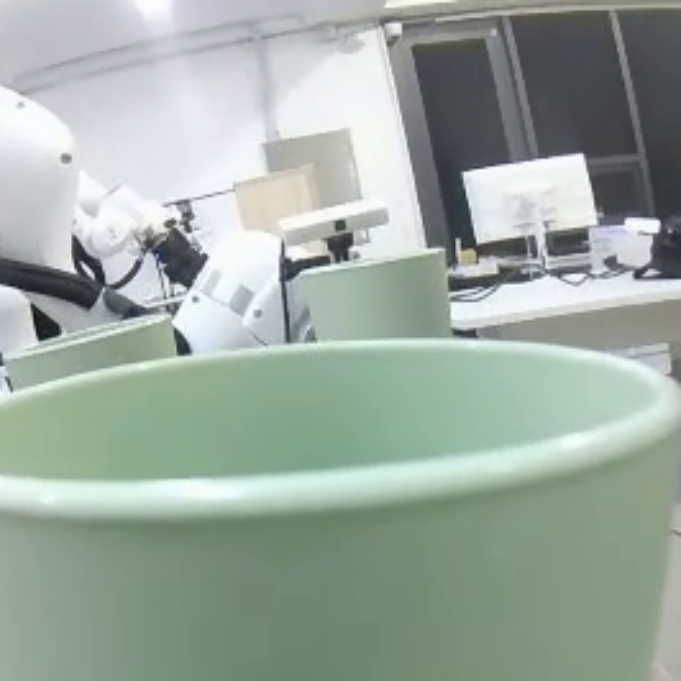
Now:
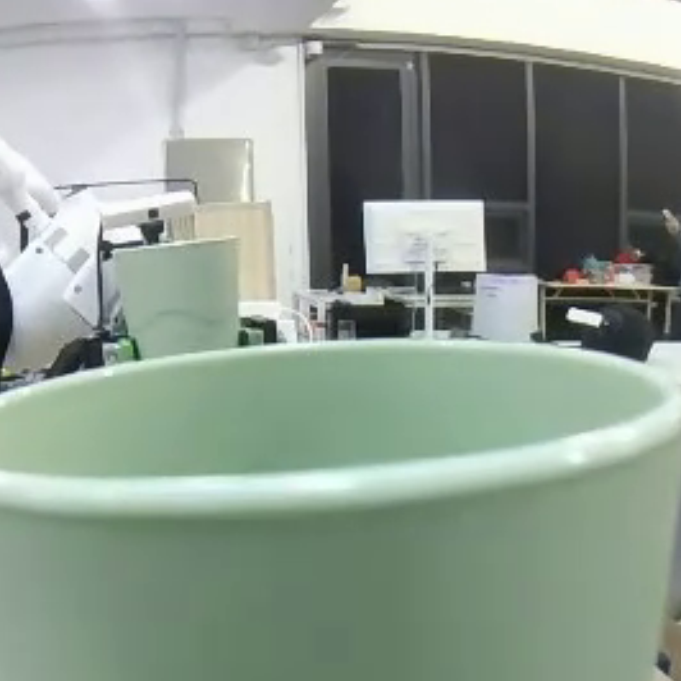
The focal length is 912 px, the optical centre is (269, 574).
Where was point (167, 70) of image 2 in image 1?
[253, 73]
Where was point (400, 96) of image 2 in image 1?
[489, 64]
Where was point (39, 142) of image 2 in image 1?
[135, 163]
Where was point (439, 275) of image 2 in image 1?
[550, 235]
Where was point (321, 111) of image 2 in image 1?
[413, 90]
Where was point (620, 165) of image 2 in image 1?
out of view
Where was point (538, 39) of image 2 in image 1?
out of view
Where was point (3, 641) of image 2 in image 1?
on the gripper
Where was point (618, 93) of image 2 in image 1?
out of view
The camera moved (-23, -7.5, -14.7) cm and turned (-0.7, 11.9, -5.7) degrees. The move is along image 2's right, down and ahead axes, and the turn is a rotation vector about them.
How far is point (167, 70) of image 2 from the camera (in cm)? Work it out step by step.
In image 1: (253, 73)
Lens distortion: too large to triangulate
Depth by eye ≈ 538.0 cm
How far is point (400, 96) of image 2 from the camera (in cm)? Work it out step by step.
In image 1: (489, 64)
Lens distortion: too large to triangulate
Depth by eye ≈ 566.8 cm
